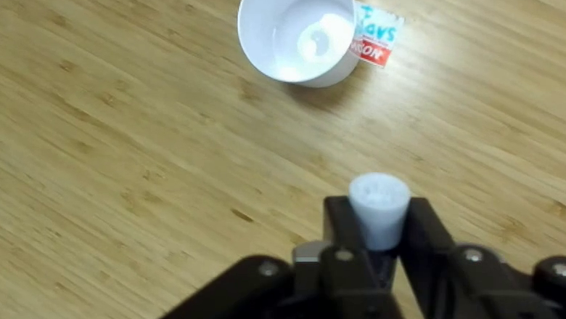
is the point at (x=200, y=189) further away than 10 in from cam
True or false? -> True
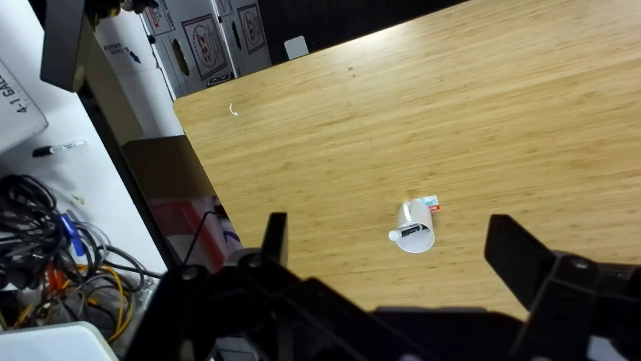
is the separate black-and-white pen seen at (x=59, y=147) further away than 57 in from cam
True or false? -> False
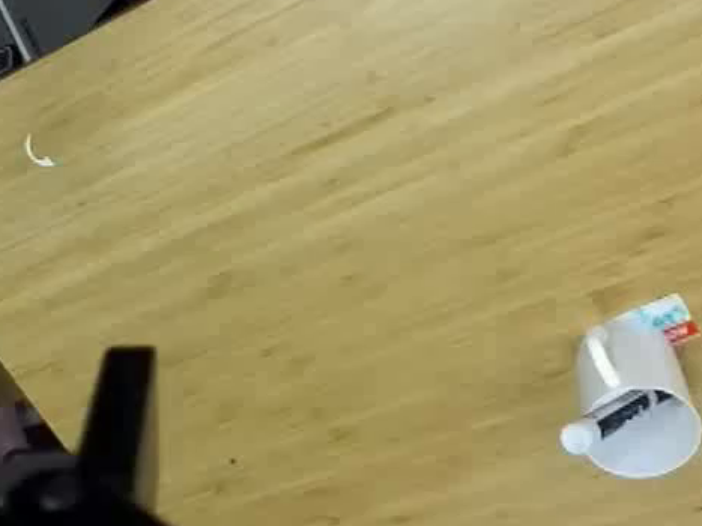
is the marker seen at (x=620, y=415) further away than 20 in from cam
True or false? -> True
